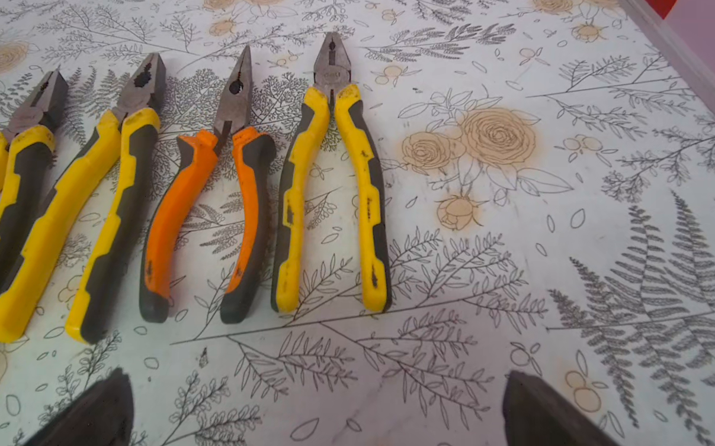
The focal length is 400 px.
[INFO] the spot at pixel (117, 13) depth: 320 mm.
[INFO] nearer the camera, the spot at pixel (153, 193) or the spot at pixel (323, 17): The spot at pixel (153, 193).
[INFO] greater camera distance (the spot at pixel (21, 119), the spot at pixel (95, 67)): The spot at pixel (95, 67).
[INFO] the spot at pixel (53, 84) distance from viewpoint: 243 mm.
